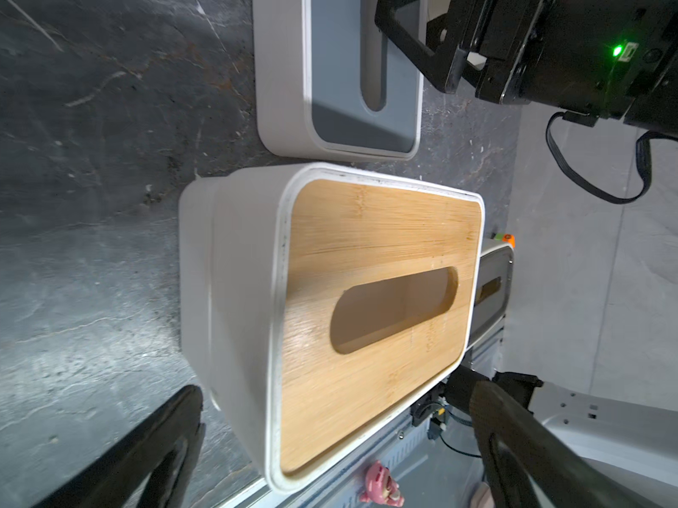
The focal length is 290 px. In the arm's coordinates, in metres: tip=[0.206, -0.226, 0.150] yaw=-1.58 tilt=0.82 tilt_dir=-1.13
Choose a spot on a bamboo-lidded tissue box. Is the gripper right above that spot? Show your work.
Bamboo-lidded tissue box: at (329, 258)
Where the gripper would land: (301, 376)
Error right in the image ≈ 0.013 m
Error up in the image ≈ 0.042 m
Image right, in the arm's axes = (cos(yaw), sin(yaw)) = (cos(-1.58), sin(-1.58)) = (-0.009, -1.000)
Image up, in the arm's axes = (-sin(yaw), cos(yaw)) = (1.000, -0.009)
Move = error right · image right + error up · image up = 0.013 · (-0.009, -1.000) + 0.042 · (1.000, -0.009) = (0.042, -0.013) m
Goal = tip + move = (0.206, -0.226) + (0.042, -0.013) = (0.248, -0.239) m
Length of the move = √(0.042² + (-0.013)²) = 0.044 m
Lined up (within 0.02 m)? 0.044 ≥ 0.02, so no
